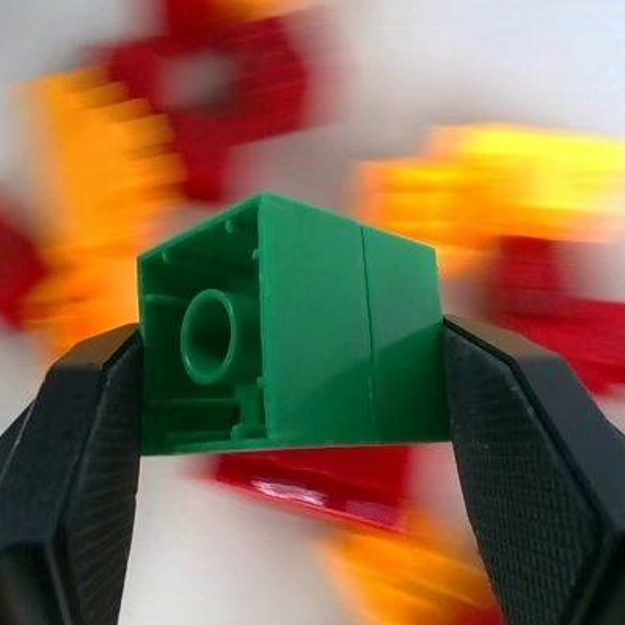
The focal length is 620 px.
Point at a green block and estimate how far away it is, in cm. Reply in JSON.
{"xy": [288, 327], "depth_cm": 8.4}
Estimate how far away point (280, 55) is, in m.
0.212
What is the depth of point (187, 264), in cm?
10.4
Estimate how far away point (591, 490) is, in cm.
6.1
